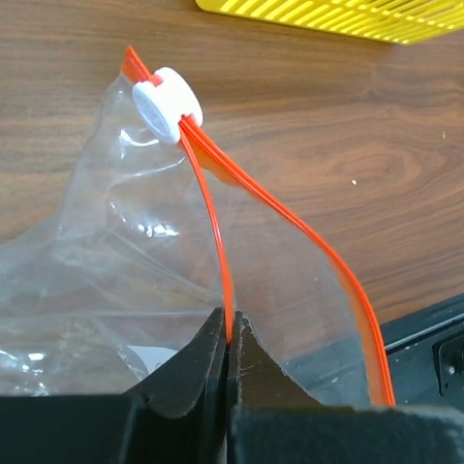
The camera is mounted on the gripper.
Distance from the fingertips to the bag at (163,235): 7.2 inches.
